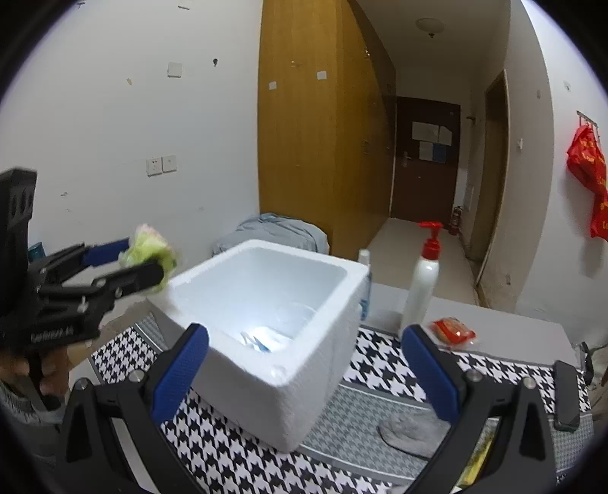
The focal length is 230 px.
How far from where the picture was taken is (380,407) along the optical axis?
0.247 metres

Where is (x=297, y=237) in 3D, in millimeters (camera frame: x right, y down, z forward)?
(-43, -126, 1375)

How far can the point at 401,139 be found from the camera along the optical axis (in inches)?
121.76

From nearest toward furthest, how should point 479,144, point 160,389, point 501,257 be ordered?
point 160,389 < point 501,257 < point 479,144

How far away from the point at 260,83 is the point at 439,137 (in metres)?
2.885

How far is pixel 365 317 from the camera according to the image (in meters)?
0.414

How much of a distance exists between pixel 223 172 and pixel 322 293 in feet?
4.187

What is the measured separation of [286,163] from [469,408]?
157.0 cm

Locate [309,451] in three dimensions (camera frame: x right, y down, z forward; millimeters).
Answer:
(6, 218, 197)

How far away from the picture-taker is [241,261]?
298 mm

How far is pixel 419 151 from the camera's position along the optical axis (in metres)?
3.035

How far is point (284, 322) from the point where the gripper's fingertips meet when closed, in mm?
216

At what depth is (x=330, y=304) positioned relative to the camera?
0.631 feet

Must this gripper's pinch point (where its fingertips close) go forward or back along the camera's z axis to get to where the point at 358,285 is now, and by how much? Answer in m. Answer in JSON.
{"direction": "forward", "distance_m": 0.094}

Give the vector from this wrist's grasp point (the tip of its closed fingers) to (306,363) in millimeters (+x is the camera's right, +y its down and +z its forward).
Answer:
(0, 30, 9)

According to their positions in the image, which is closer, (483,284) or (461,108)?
(483,284)

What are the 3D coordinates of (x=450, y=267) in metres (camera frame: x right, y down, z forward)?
(1.570, 0.093, 2.156)

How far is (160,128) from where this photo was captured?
0.846m

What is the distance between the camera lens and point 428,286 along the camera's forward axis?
11.82 inches

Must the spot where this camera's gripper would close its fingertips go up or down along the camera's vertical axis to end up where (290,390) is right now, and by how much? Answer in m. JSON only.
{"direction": "down", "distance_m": 0.044}

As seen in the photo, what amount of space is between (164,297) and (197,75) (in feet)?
4.364

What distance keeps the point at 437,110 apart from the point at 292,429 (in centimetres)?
399.1

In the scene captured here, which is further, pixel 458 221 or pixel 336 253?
pixel 458 221

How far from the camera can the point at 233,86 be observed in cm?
112.3

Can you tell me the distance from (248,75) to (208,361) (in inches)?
66.80

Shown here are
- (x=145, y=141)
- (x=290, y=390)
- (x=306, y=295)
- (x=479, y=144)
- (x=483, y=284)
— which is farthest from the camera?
(x=479, y=144)
